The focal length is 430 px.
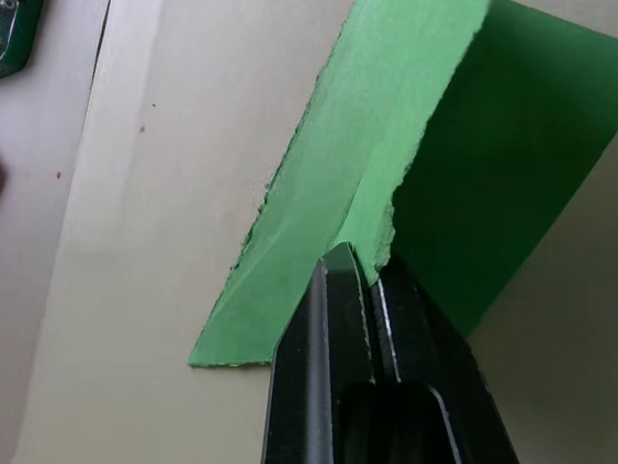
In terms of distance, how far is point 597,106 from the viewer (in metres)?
0.093

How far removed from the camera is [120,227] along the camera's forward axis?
20.3 centimetres

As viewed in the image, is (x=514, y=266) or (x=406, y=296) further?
(x=514, y=266)

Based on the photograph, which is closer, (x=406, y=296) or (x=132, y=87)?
(x=406, y=296)

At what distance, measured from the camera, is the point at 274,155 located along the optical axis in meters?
0.151

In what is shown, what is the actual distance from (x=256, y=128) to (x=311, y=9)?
0.048 metres

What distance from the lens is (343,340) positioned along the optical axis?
63 millimetres

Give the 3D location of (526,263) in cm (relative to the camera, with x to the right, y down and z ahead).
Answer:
(4.9, 0.7, 9.5)

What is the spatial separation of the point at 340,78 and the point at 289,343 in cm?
9.7

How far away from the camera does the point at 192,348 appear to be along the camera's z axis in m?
0.154

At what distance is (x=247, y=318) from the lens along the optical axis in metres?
0.137

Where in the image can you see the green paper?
(518,144)

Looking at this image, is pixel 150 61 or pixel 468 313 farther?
pixel 150 61

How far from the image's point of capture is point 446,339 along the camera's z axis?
0.064m

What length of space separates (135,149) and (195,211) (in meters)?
0.061

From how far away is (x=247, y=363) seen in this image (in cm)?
13.6

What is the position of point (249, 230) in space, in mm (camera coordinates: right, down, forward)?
(-20, 0, 149)
